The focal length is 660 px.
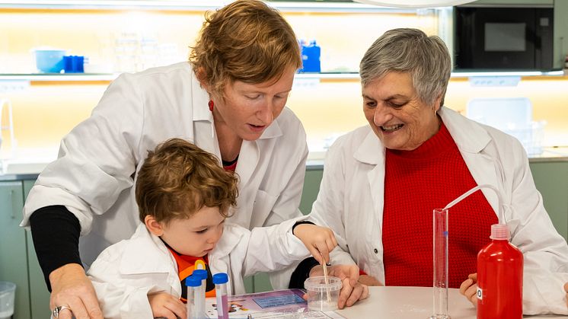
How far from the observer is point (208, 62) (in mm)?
1629

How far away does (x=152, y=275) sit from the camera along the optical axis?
1.60 metres

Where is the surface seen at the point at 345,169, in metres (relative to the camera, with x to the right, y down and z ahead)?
(0.21, 0.03, 2.20)

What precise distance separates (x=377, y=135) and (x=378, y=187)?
168mm

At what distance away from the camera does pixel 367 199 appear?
6.88 feet

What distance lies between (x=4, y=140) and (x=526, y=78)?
11.6 ft

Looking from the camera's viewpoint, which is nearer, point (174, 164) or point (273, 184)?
point (174, 164)

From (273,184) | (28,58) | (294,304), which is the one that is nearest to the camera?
(294,304)

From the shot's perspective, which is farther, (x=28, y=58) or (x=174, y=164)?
(x=28, y=58)

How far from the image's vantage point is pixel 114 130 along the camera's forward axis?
1.66 m

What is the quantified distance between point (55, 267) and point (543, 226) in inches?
51.6

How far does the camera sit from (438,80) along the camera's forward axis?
1.98 m

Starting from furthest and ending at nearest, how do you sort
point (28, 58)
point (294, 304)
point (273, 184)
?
point (28, 58), point (273, 184), point (294, 304)

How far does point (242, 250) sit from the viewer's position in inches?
69.4

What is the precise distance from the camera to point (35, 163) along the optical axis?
389 cm

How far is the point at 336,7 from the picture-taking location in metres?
4.34

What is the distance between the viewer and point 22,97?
4.09 m

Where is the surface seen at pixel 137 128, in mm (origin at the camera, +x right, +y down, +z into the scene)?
(-380, -81, 1702)

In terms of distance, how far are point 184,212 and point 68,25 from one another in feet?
9.44

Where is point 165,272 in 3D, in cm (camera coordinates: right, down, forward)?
(-29, 28, 161)

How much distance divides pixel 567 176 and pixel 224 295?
320 centimetres

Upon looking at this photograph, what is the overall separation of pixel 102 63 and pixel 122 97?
249 cm

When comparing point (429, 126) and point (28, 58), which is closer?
point (429, 126)
